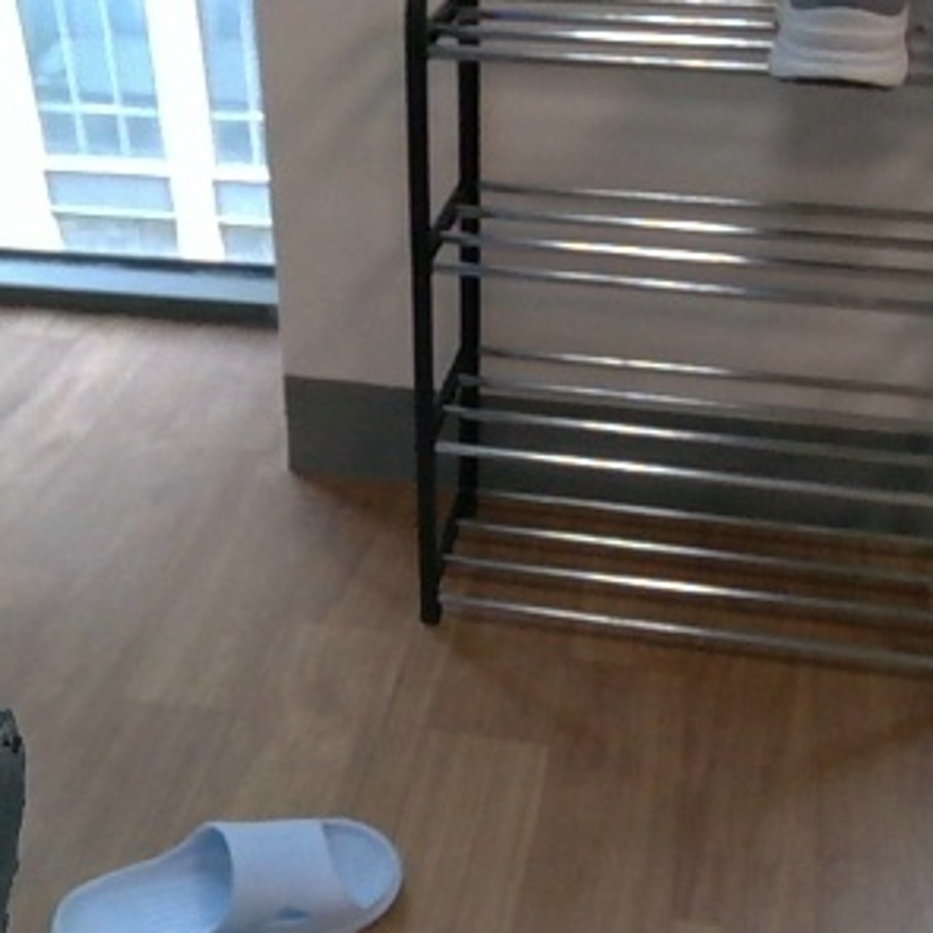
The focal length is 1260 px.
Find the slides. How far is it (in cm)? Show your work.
Position in the image: (226, 899)
Opposite edges: (51, 926), (399, 860)
Span in pixels = √((399 − 51)² + (926 − 860)²) = 354 px
Physical span ≈ 23.2 cm
Depth = focal length × physical span ÷ span in pixels = 1260 × 23.2 ÷ 354 = 82.6 cm
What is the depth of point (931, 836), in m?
0.90
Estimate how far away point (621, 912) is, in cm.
85.0
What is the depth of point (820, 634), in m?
1.09
